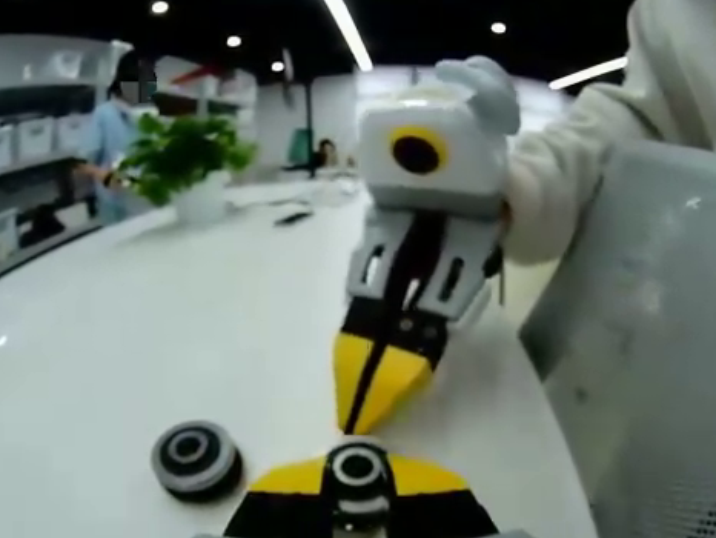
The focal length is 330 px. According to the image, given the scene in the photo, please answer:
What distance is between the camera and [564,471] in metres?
0.116

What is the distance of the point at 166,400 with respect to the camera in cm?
17.0

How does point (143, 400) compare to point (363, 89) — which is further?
point (363, 89)

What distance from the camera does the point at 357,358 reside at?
0.154m

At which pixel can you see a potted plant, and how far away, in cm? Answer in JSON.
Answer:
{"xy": [183, 154], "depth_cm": 65.2}

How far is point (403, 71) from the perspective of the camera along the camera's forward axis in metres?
4.608

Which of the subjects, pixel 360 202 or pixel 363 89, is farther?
pixel 363 89

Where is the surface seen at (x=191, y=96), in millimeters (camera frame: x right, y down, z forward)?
(-1735, -1900, 2817)

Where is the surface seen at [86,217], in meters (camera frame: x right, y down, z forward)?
(-2.076, -0.477, 1.871)

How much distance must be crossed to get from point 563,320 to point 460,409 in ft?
0.389

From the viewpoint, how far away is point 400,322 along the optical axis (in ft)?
0.522

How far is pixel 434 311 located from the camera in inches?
6.04

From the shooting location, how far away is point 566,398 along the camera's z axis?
0.579 ft

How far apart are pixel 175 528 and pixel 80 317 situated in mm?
318

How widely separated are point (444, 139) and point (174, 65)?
4.329 m

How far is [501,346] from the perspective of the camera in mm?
228

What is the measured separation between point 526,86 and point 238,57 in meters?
4.567

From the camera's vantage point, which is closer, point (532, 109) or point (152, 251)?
point (152, 251)
